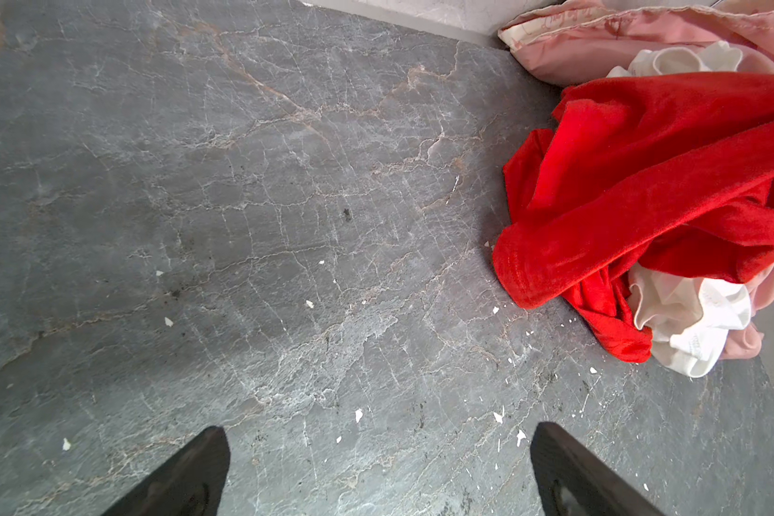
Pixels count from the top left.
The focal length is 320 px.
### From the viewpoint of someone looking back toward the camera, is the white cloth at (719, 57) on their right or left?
left

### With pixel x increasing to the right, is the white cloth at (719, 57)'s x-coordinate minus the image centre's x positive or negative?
positive

